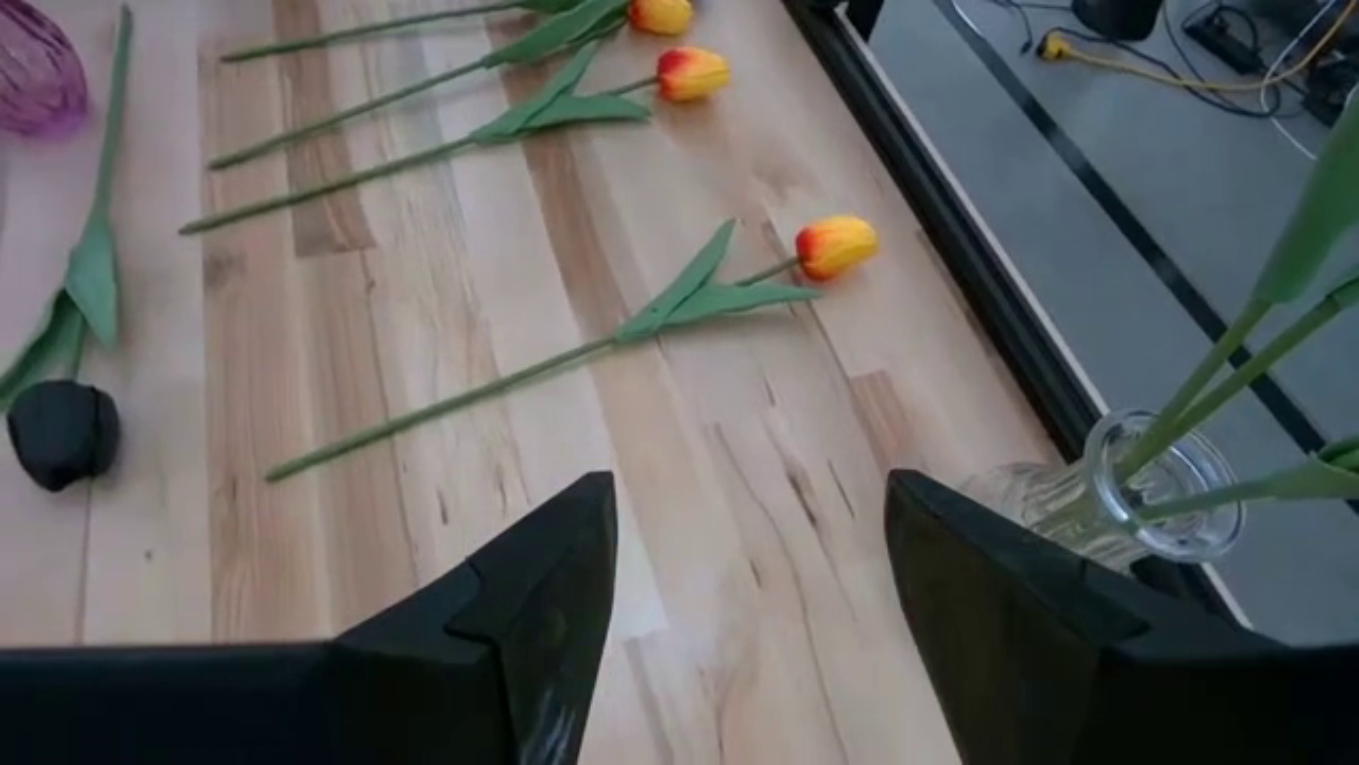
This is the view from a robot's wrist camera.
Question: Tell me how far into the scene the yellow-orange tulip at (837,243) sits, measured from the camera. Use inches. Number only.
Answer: 14.9

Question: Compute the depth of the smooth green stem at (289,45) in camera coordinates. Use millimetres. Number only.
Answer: 431

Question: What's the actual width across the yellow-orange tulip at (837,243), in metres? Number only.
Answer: 0.030

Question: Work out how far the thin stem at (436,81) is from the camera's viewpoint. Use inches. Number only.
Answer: 17.0

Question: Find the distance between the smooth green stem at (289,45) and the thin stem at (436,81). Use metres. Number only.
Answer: 0.096

